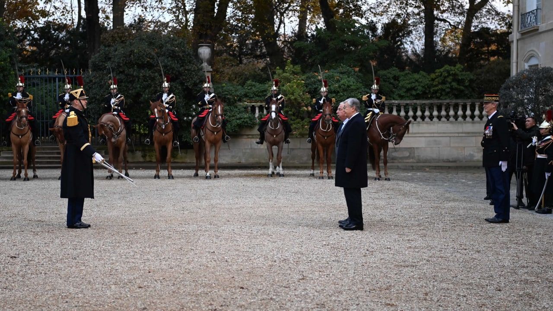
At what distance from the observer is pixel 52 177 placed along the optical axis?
19250 millimetres

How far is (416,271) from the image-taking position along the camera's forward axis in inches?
269

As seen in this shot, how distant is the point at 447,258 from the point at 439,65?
67.6 feet

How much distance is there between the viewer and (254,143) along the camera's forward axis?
24719 mm

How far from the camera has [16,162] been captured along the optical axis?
18.4m

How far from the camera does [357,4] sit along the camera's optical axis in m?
29.8

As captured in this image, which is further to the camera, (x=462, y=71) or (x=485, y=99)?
(x=462, y=71)

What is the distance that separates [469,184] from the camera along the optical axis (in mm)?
17375

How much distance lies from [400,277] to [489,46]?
2427cm

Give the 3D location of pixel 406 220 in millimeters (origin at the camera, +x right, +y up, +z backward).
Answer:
(1993, -991, -10430)

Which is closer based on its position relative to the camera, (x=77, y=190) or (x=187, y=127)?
(x=77, y=190)

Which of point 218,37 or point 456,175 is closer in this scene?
point 456,175

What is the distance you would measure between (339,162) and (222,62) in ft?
72.9

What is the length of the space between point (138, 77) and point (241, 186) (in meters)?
8.70

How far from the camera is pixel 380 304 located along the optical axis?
5.69 m

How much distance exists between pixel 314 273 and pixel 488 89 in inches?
818

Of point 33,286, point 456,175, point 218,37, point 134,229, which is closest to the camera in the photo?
point 33,286

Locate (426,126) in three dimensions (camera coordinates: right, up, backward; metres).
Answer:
(5.41, 1.06, -24.55)

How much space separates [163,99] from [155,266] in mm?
12300

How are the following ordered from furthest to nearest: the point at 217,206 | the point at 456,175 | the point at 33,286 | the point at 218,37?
the point at 218,37, the point at 456,175, the point at 217,206, the point at 33,286

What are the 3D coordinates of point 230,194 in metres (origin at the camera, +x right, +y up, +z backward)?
(-0.95, -0.82, -14.27)

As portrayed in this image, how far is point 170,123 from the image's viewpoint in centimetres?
1853

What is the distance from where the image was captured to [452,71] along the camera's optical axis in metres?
25.5
